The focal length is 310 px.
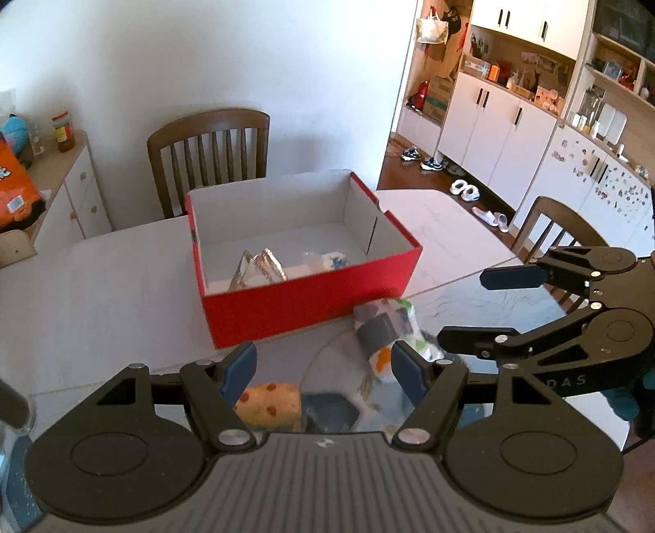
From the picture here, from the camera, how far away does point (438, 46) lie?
220.7 centimetres

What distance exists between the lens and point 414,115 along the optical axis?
2.603 metres

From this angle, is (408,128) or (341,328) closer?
(341,328)

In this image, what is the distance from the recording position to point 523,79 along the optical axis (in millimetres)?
1687

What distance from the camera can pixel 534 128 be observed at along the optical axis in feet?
5.132

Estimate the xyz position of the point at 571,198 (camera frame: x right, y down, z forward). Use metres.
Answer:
(1.614, -0.487, 1.471)

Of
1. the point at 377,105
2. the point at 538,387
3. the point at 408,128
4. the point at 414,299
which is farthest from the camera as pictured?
the point at 408,128

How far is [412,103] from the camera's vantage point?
2.579 meters

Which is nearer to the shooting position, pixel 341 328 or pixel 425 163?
pixel 341 328

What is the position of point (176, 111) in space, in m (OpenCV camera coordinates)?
(-0.523, -0.572, 0.883)

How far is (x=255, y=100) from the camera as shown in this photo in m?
0.984

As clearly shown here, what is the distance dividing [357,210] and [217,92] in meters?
0.791

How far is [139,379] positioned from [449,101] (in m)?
2.816

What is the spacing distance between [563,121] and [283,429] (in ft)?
7.278

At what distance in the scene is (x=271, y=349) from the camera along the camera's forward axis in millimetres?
379

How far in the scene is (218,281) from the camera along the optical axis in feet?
1.445

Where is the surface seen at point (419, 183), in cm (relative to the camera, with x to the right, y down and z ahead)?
(79.2, -74.3, 237.6)

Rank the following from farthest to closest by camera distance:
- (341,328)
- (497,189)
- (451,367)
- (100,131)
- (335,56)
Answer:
1. (497,189)
2. (335,56)
3. (100,131)
4. (341,328)
5. (451,367)

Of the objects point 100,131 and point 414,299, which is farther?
point 100,131

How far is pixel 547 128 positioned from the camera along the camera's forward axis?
147.1 centimetres

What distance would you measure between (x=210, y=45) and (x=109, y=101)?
15.58 inches

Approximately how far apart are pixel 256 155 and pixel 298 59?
0.406 meters

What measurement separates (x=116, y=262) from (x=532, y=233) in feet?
7.727
